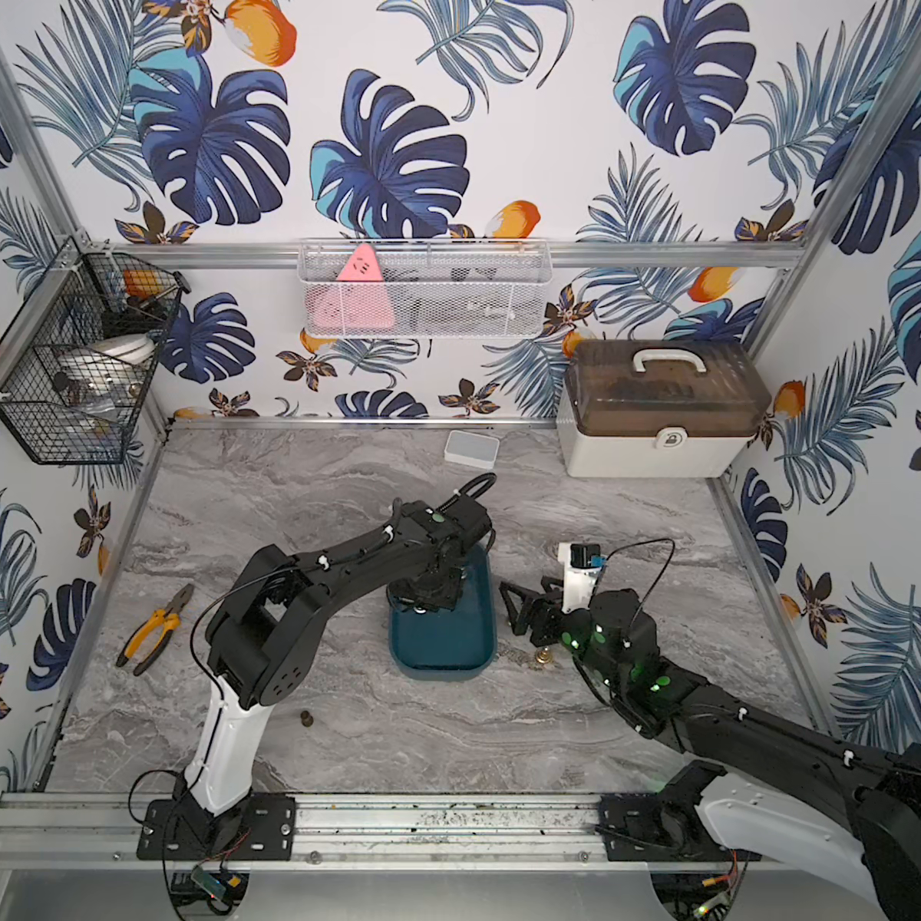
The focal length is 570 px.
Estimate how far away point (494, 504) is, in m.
1.10
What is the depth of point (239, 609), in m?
0.54
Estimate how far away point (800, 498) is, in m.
0.98
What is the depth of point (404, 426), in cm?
127.0
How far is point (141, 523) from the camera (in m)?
1.09
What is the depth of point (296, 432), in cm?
123.0
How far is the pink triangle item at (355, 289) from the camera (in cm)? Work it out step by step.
Actual size: about 12.2 cm
Edges: (355, 249), (355, 329)
Size in pixels = 329 - 249 = 80 px
Depth = focal length * actual size / size in pixels = 570 * 12.2 / 80 = 86.9 cm
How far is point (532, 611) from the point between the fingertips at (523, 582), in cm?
9.6
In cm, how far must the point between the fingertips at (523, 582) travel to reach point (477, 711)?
20.9
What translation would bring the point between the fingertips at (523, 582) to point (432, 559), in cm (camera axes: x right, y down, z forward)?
-14.2, -5.5, -17.1
